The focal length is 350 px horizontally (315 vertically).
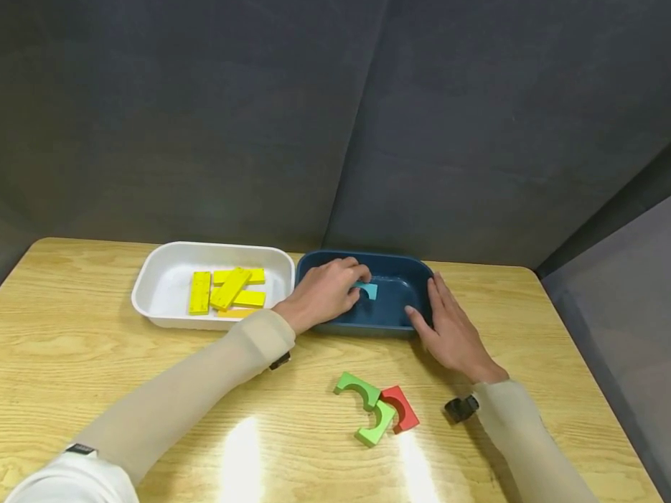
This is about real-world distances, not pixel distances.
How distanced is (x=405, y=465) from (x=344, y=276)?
0.939 feet

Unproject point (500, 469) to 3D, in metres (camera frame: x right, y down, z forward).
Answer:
(0.224, 0.330, 0.493)

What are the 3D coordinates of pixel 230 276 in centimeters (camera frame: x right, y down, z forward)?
(-18.2, 4.9, 60.1)

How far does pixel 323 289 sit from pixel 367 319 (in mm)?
172

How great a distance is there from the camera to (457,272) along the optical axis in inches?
28.36

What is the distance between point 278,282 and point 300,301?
0.607 feet

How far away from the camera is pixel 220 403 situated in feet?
1.617

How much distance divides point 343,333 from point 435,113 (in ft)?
1.276

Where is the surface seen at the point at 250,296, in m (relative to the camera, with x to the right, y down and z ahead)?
(-0.148, 0.088, 0.603)

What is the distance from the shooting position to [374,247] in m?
0.685

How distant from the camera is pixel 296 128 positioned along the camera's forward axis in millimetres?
451

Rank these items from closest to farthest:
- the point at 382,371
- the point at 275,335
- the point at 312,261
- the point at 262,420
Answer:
the point at 275,335
the point at 262,420
the point at 382,371
the point at 312,261

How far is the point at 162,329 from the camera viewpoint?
551 millimetres

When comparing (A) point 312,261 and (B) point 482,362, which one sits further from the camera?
(A) point 312,261

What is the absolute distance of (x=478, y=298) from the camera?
2.230 ft

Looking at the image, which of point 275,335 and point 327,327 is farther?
point 327,327

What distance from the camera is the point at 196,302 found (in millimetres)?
572

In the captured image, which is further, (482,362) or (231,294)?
(231,294)

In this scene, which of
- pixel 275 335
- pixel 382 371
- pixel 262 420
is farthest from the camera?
pixel 382 371

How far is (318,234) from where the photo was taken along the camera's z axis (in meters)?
0.632

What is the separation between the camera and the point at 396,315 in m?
0.626

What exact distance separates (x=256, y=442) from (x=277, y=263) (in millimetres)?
325

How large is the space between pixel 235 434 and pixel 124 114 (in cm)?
48.9
